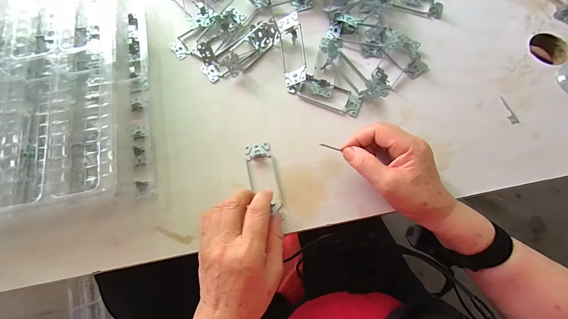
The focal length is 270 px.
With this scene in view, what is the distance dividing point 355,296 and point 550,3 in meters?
0.56

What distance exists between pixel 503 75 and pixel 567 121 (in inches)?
3.92

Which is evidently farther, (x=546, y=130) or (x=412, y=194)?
(x=546, y=130)

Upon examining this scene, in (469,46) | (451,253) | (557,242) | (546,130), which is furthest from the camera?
(557,242)

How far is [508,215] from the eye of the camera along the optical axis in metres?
1.01

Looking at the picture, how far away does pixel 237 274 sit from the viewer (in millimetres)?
253

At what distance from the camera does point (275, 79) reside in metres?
0.40

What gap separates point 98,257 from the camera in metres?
0.32

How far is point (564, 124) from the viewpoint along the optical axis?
0.36 m

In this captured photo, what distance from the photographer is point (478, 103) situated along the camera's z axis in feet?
1.25

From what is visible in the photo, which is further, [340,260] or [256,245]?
[340,260]

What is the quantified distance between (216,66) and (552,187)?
128.7cm

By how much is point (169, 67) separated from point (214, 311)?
1.110 ft

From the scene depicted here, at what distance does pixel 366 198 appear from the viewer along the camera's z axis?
340 mm

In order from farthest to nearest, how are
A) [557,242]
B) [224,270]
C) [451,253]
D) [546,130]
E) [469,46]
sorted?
[557,242] → [469,46] → [546,130] → [451,253] → [224,270]

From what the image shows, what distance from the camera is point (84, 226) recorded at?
1.056 ft

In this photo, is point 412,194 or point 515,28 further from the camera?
point 515,28

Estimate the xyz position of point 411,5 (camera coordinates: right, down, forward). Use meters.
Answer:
(0.210, -0.254, 0.439)

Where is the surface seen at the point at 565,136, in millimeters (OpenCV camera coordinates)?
(379, -30, 359)

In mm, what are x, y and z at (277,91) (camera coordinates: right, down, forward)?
(-10, -100, 388)

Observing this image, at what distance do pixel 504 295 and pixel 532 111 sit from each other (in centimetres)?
25.9

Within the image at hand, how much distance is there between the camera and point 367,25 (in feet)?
1.38

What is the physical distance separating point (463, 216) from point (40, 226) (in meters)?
0.47
